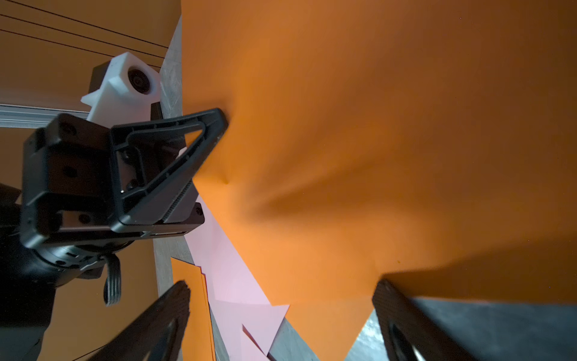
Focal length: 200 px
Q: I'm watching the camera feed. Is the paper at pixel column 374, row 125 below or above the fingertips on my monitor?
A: above
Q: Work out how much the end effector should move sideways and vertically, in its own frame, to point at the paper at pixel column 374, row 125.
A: 4.2 centimeters to the right; 6.5 centimeters up
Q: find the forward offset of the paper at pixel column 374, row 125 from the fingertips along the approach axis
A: around 3.3 centimeters
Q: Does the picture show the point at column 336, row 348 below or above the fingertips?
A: below
